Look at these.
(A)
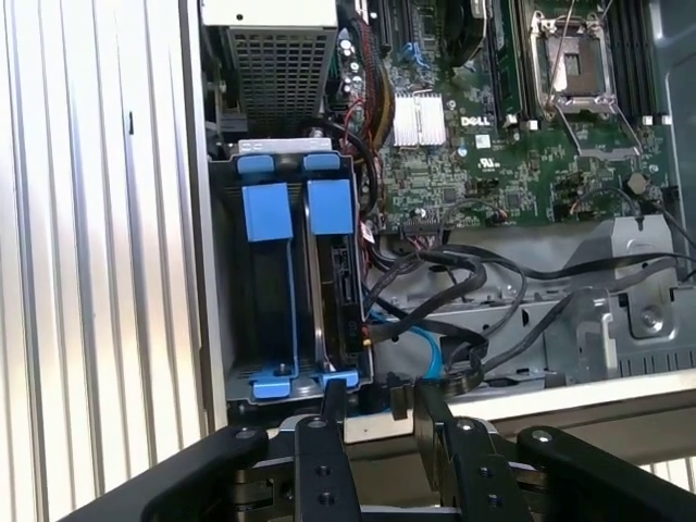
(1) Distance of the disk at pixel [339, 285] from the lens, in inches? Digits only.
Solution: 8.2
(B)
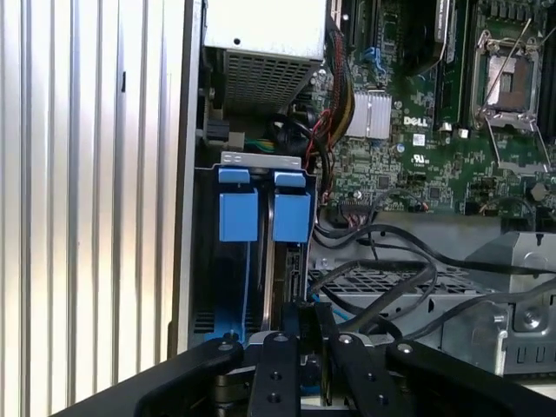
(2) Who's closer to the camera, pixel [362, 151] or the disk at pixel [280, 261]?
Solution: disk at pixel [280, 261]
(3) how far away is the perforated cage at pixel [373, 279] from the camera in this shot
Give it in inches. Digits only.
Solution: 12.3
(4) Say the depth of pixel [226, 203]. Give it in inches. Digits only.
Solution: 7.2
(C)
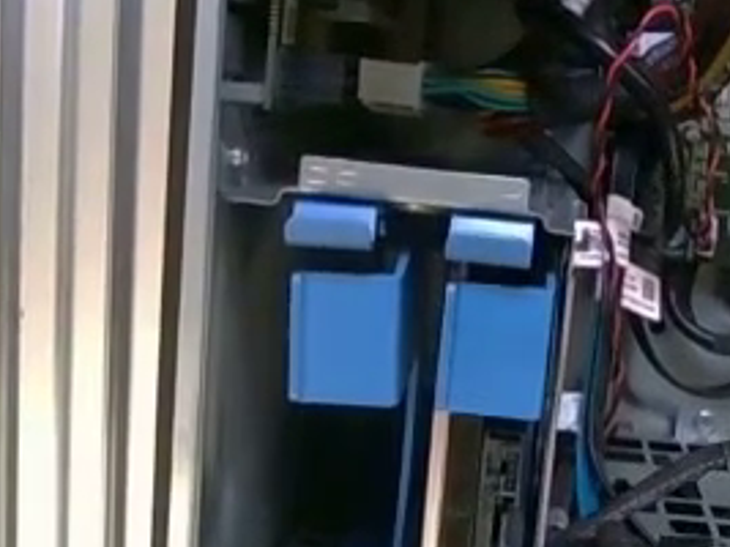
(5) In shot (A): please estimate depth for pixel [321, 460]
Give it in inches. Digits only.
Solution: 3.6
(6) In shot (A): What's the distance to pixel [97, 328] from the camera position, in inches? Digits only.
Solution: 12.9
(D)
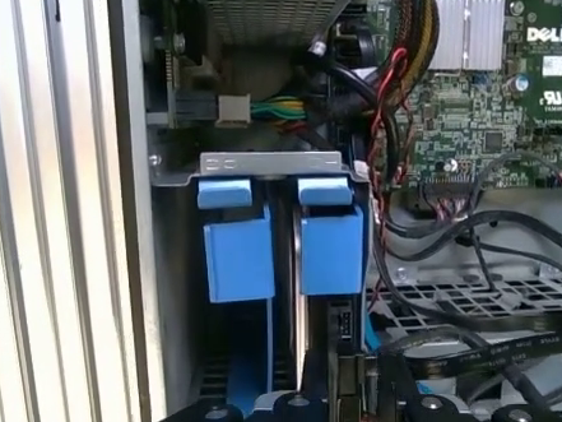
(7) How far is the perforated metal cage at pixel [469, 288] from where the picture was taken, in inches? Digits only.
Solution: 11.7
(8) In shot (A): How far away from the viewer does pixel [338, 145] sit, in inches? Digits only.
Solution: 11.0
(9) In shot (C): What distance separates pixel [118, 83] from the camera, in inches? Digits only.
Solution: 14.8
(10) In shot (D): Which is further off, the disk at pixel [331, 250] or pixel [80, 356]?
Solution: pixel [80, 356]
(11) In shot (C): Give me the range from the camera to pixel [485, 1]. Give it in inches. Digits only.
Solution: 13.0
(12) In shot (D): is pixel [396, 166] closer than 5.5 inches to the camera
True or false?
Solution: false
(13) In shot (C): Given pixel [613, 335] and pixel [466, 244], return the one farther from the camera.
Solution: pixel [613, 335]
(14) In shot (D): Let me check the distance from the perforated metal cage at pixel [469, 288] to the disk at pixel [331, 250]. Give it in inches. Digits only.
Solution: 6.7
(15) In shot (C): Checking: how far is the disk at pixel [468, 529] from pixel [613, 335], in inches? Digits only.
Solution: 3.2
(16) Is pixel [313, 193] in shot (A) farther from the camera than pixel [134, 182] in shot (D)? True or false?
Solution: true
